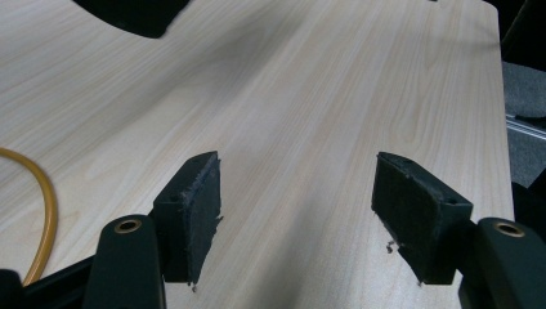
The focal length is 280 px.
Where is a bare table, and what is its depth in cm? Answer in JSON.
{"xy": [334, 83], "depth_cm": 24.6}
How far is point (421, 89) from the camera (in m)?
0.247
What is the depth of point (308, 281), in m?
0.146
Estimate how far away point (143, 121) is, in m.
0.207
